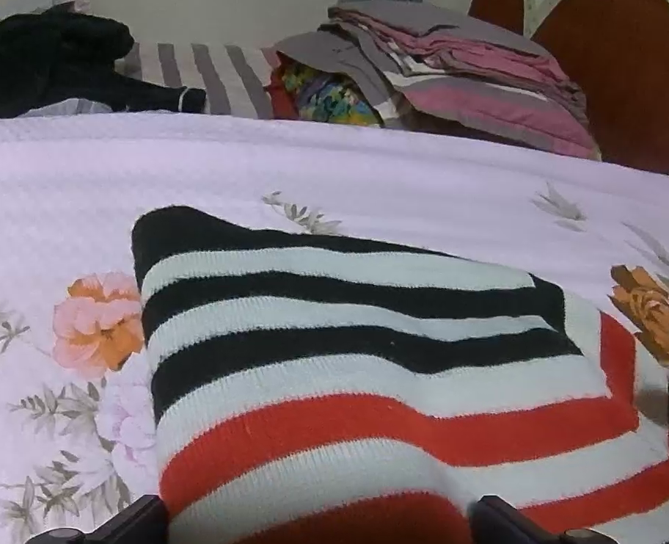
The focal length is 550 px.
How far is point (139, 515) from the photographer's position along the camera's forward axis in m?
0.113

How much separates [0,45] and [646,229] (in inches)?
43.80

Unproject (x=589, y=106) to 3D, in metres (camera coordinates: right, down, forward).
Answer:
(0.633, -0.440, 1.238)

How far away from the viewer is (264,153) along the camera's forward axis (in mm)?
370

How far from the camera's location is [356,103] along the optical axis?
3.248 ft

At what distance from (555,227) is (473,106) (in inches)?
21.70

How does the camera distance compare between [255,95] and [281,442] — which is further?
[255,95]

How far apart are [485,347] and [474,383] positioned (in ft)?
0.071

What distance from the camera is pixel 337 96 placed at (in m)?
1.043

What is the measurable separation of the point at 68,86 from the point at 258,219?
834 millimetres

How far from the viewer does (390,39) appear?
100.5 centimetres

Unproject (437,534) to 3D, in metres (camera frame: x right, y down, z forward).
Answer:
(0.025, 0.062, 0.120)

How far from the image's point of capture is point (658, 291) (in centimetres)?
36.6

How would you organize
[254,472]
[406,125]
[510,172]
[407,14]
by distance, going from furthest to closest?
[407,14]
[406,125]
[510,172]
[254,472]

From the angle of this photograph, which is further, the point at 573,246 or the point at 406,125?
the point at 406,125

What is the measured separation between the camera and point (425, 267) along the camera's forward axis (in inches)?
9.51

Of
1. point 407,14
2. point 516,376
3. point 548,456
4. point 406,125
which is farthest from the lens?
point 407,14

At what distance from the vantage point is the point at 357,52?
41.56 inches

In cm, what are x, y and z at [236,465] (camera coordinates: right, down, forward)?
(-2.5, 4.8, 13.1)

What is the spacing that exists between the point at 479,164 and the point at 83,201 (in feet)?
1.013

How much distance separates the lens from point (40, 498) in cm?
15.9

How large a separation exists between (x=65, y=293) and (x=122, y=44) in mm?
1081

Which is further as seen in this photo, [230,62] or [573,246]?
[230,62]
